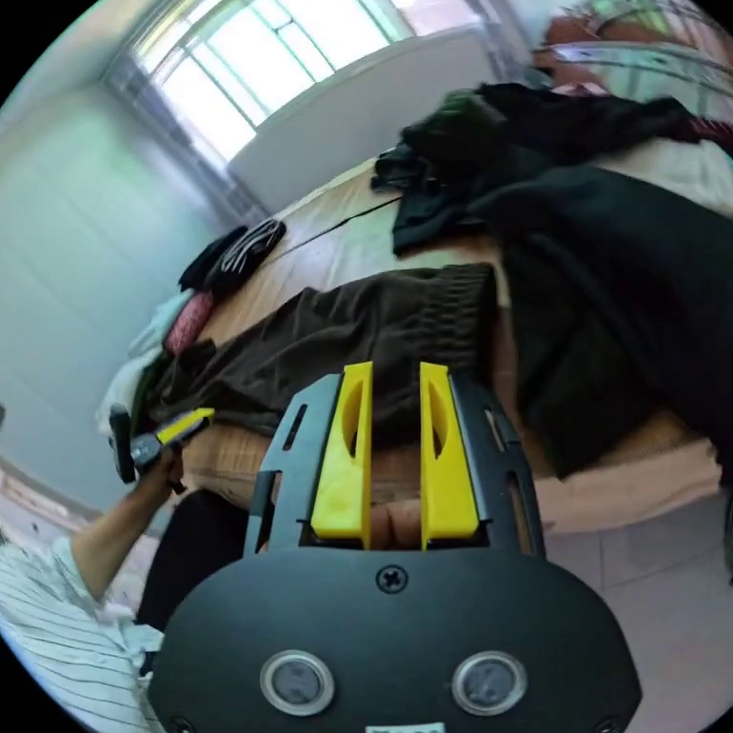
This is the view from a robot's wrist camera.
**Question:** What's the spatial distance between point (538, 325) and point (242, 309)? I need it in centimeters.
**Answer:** 83.7cm

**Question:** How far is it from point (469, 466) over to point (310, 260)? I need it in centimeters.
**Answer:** 74.6cm

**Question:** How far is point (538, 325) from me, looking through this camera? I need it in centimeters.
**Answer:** 21.4cm

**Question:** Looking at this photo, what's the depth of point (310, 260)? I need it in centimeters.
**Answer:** 71.2cm

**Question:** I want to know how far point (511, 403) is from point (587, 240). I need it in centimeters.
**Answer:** 17.1cm

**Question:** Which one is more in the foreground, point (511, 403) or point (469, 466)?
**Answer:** point (469, 466)

